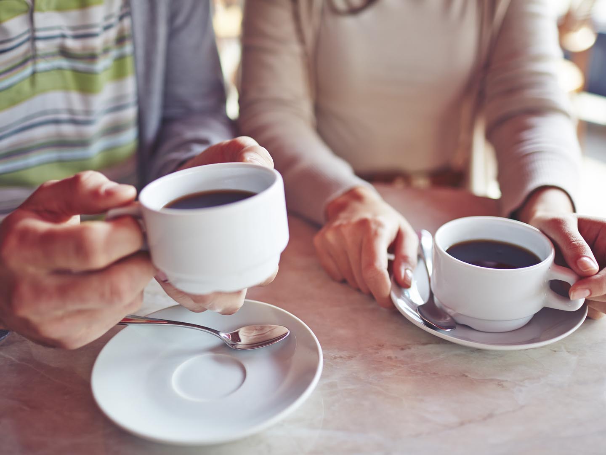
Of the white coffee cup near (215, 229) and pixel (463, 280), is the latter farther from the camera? Yes.
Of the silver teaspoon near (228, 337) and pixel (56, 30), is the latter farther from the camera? Yes.
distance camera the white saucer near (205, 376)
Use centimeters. 48.1 centimeters.
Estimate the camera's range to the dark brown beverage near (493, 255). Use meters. 0.535 meters.
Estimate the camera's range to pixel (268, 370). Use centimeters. 48.1 centimeters.
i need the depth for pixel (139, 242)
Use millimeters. 443 millimeters.
